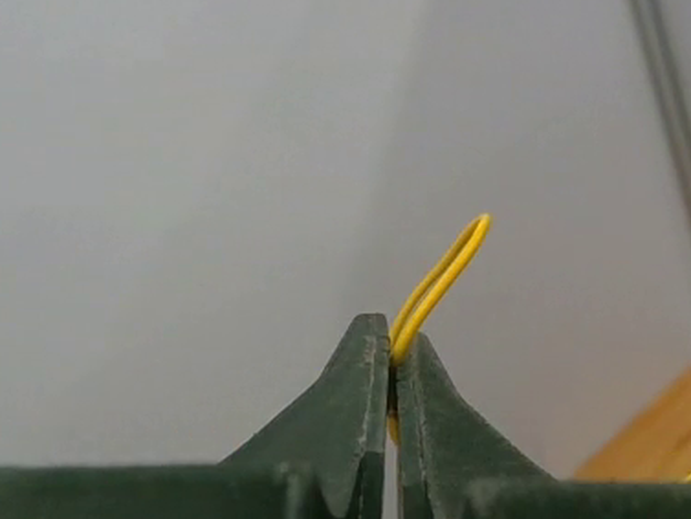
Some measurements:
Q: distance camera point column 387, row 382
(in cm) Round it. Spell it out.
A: Eleven centimetres
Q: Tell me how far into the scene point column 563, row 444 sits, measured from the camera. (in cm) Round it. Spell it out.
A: One hundred centimetres
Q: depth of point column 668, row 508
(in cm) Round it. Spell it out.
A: Three centimetres
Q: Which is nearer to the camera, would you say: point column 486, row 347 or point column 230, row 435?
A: Point column 230, row 435
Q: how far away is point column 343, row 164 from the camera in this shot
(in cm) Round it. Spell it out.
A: Seventy-nine centimetres
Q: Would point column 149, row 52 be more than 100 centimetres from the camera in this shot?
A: No
